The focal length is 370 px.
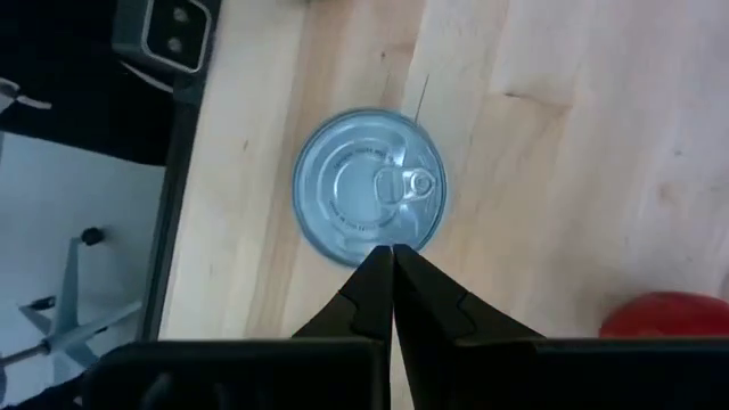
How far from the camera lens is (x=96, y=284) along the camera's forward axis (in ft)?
4.72

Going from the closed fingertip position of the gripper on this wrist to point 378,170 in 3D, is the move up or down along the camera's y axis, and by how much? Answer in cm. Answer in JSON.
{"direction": "up", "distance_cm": 3.6}

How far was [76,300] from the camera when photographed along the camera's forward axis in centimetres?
132.3

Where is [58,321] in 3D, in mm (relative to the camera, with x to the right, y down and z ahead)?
(-1046, 410, 1261)

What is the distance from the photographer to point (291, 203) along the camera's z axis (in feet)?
0.80

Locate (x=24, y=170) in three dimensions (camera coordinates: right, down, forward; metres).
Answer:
(-1.424, -0.137, 1.543)

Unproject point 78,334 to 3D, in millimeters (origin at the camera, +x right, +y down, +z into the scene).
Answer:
(-975, 451, 1255)

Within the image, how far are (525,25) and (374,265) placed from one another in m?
0.18

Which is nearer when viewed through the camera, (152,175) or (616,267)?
(616,267)

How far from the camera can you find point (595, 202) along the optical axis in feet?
0.63

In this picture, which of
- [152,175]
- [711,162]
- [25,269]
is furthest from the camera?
[25,269]

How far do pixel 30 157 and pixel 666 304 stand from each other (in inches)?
81.24

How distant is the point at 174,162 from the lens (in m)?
0.27

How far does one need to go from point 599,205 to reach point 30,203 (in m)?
2.03

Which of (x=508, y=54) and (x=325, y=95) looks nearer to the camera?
(x=508, y=54)

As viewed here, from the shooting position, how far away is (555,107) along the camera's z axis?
0.645 ft

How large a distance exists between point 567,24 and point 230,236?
240 mm

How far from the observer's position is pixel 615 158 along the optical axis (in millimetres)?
189

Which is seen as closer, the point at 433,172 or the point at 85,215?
the point at 433,172

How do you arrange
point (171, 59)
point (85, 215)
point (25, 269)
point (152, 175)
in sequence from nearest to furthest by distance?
point (171, 59) → point (152, 175) → point (85, 215) → point (25, 269)

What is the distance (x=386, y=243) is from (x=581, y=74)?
13.5 centimetres

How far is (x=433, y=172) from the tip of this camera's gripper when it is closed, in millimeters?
89

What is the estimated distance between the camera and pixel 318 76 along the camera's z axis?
0.770 ft

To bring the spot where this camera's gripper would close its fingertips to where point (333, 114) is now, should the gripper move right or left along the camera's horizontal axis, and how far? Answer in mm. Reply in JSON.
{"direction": "left", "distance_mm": 29}

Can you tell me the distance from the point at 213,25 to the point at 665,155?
0.915 ft

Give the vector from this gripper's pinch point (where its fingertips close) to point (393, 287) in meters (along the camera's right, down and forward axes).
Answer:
(-0.003, 0.001, -0.024)

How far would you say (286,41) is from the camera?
240 millimetres
